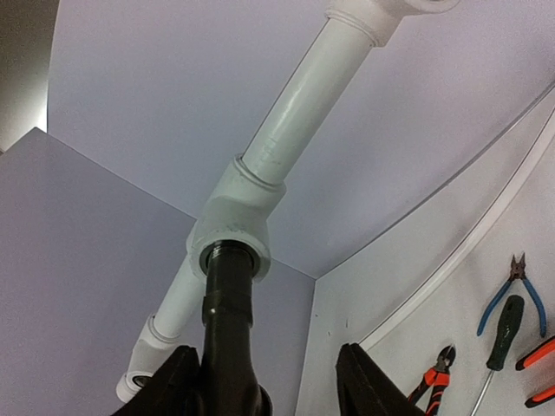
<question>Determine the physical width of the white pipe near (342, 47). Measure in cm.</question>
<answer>To fit around the white pipe near (342, 47), the fingers should spread 2.2 centimetres.</answer>
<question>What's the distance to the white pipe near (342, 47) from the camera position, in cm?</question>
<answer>The image puts the white pipe near (342, 47) at a depth of 11.1 centimetres.</answer>
